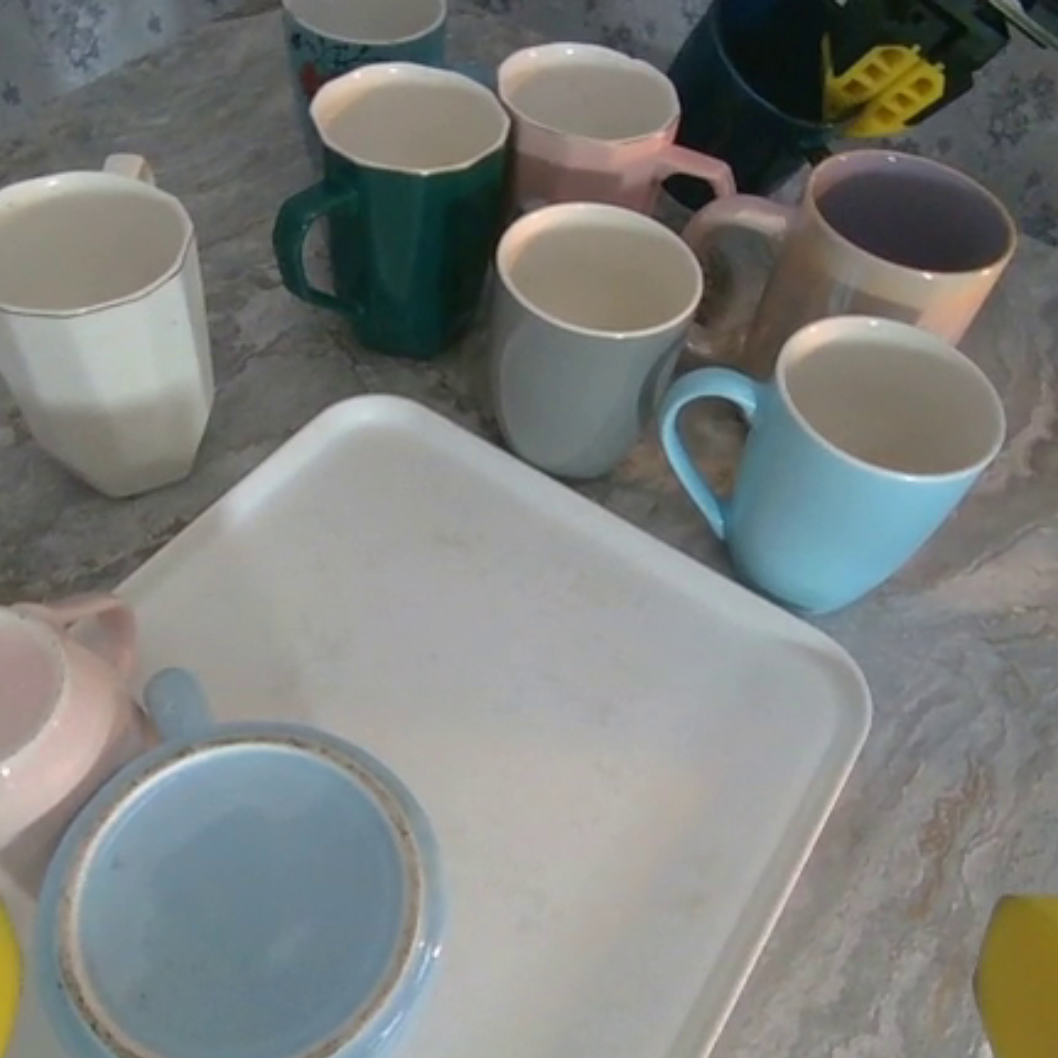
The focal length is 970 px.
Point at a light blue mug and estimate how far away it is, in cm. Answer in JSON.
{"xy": [877, 423], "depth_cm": 38.1}
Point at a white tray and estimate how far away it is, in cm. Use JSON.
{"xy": [627, 742], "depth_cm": 37.0}
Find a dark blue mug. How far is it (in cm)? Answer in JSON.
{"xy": [747, 72], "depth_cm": 47.1}
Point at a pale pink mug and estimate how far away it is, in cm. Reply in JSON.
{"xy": [595, 111], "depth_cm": 44.1}
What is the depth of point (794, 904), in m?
0.341
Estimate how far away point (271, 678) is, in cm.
37.3
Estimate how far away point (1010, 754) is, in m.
0.384
